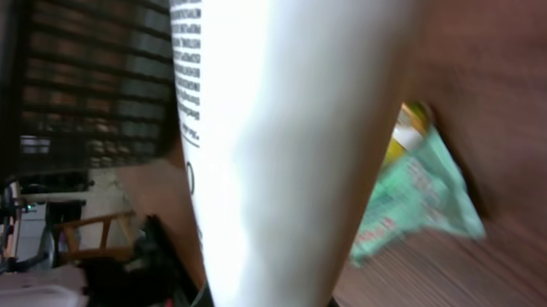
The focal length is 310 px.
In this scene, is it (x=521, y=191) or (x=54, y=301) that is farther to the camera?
(x=54, y=301)

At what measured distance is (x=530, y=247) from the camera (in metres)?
0.235

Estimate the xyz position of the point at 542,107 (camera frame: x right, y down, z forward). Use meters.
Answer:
(0.200, -0.034, 0.235)

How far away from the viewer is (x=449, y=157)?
0.250m

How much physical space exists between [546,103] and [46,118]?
1.717ft

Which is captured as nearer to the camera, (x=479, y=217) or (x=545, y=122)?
(x=545, y=122)

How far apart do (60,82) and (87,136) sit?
3.64 inches

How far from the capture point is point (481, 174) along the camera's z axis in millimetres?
258

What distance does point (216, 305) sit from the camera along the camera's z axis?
0.061m

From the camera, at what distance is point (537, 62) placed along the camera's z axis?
23.9cm

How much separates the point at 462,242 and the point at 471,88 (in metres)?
0.130

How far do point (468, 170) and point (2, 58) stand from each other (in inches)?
18.82

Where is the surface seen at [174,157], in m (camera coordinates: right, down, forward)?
(-0.193, 0.007, 0.604)

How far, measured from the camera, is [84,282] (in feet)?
1.377

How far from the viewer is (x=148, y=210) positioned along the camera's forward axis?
666 millimetres

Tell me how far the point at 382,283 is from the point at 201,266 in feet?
1.022

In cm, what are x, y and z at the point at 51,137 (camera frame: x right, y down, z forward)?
(-30.1, -2.2, 41.2)

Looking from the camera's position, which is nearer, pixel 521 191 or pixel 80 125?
pixel 521 191

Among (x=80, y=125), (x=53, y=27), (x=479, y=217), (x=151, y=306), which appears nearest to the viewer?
(x=479, y=217)

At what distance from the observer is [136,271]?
492mm

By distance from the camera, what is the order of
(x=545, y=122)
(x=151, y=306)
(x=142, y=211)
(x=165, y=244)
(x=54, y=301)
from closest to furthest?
(x=545, y=122)
(x=54, y=301)
(x=151, y=306)
(x=165, y=244)
(x=142, y=211)

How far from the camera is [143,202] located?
2.256 ft

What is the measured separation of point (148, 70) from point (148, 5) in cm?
9.7
